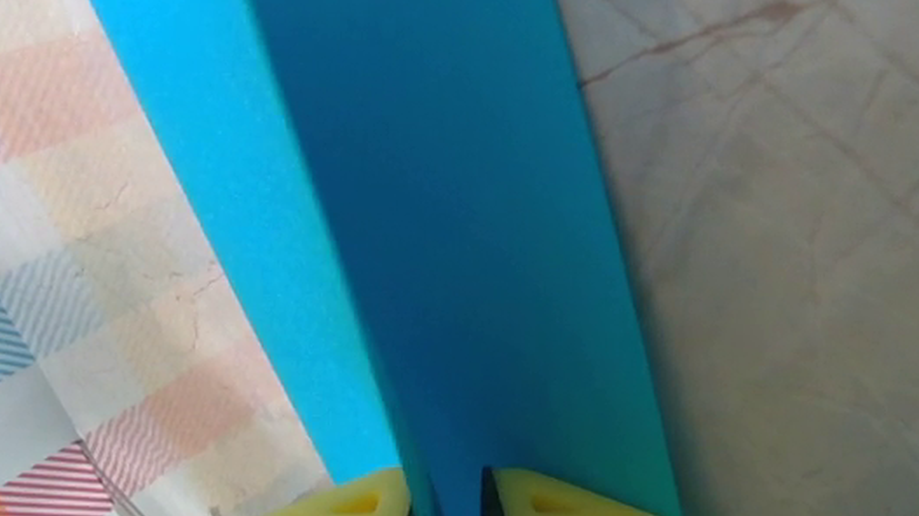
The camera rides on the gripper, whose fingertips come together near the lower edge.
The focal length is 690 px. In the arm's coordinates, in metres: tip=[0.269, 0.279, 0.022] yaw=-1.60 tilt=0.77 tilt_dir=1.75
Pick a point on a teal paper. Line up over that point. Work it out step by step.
Teal paper: at (403, 206)
Where the gripper would land: (513, 445)
Offset right in the picture ≈ -0.003 m
Offset up in the picture ≈ 0.047 m
Picture right, in the arm's axes = (cos(yaw), sin(yaw)) = (cos(-1.60), sin(-1.60)) = (-0.029, -1.000)
Picture up, in the arm's axes = (-sin(yaw), cos(yaw)) = (1.000, -0.029)
Move = offset right × picture right + offset up × picture up = -0.003 × (-0.029, -1.000) + 0.047 × (1.000, -0.029) = (0.047, 0.002) m
New position = tip + move = (0.269, 0.279) + (0.047, 0.002) = (0.316, 0.281) m
Distance to move = √(0.047² + 0.002²) = 0.047 m
Lined up already (within 0.02 m)? 0.047 ≥ 0.02, so no
